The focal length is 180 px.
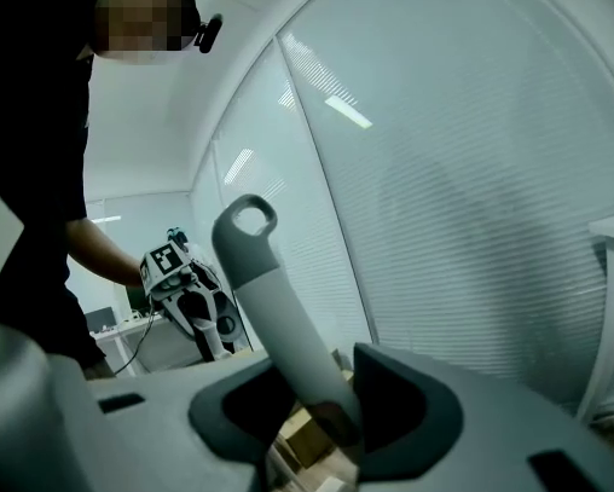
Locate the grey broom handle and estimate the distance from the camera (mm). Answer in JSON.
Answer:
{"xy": [273, 313], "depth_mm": 73}

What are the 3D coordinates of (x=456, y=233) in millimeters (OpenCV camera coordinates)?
(449, -43, 448)

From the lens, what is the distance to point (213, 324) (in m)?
0.34

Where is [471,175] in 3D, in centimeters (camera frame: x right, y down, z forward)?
(46.5, -21.3, 38.8)

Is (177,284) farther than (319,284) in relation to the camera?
No

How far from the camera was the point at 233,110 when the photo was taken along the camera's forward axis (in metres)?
1.30

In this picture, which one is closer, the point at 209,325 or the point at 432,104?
the point at 209,325

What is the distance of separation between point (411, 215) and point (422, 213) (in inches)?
1.46

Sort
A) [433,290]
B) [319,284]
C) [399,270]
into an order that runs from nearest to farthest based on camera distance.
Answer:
[433,290], [399,270], [319,284]

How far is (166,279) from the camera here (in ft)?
1.03

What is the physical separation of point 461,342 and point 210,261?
202.0 centimetres

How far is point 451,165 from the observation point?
16.71 inches

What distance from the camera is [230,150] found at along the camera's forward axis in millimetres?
1397

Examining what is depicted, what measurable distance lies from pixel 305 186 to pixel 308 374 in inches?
34.07

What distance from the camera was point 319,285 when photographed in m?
0.90

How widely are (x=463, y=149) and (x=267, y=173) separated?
970mm

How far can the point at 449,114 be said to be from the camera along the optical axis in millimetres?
392

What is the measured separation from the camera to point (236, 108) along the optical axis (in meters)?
1.27
